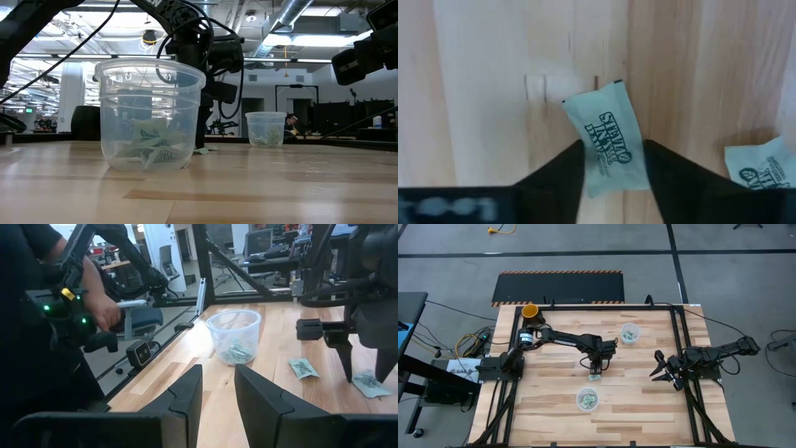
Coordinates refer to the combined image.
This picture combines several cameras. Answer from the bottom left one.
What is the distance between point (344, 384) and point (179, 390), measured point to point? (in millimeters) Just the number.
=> 324
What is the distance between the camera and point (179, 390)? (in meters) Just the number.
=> 0.074
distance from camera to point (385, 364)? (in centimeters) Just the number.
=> 27.2
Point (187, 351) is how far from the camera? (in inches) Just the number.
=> 19.2
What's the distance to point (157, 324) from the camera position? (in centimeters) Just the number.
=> 170.6
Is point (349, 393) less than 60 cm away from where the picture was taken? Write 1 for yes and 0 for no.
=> 1
